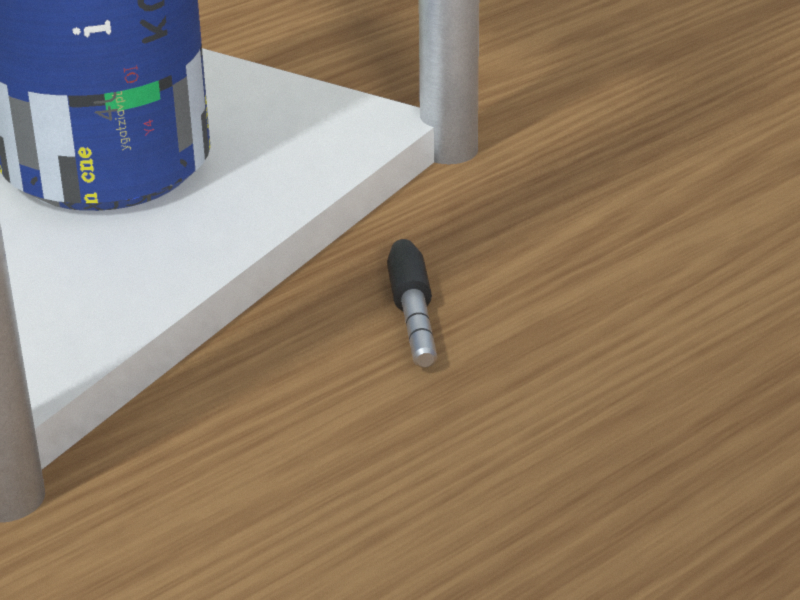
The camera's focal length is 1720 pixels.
Estimate the distance from the camera to the spot at pixel (512, 537). I need it in centimetres. A rough figure will do. Reply in plain English.
=> It's 39 cm away.
So how far away from us is the plug located at (413, 298) in this picture? I need it in centimetres. A rough figure will do. Reply in plain English.
=> 46 cm.
For this image, determine the depth of the spot at pixel (151, 181). I need it in centimetres. A rough figure will do. Reply in plain English.
=> 49 cm or so.
